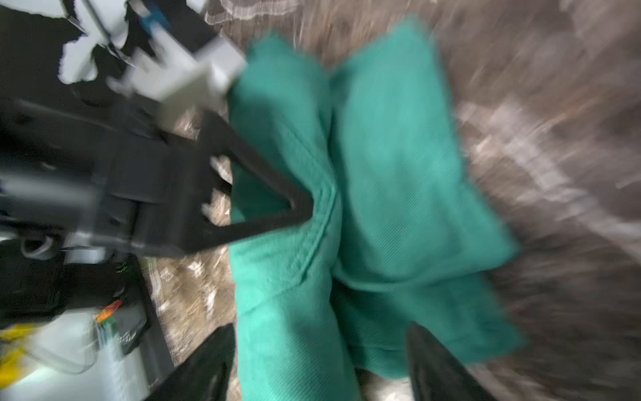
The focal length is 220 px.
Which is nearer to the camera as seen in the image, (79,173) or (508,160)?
(79,173)

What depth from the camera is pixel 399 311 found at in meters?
0.146

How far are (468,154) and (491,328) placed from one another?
0.104 metres

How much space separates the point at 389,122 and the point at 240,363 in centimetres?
18.2

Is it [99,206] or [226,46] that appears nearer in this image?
[99,206]

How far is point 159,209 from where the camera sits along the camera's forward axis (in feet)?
0.335

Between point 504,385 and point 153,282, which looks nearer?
point 504,385

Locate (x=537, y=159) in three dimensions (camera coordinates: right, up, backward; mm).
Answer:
(138, 26, -140)

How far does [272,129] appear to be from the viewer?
156mm

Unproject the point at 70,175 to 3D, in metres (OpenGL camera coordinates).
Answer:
(-0.107, 0.012, -0.097)

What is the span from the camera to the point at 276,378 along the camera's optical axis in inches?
4.65

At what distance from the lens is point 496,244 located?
0.449 ft

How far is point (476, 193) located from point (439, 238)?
0.127 feet

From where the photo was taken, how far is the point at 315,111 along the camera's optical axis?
162mm

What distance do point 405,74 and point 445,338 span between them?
180 millimetres

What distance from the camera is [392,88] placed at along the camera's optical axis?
0.182 m

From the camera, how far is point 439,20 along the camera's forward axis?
0.636 ft

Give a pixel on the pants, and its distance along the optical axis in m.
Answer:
(399, 174), 0.160 m
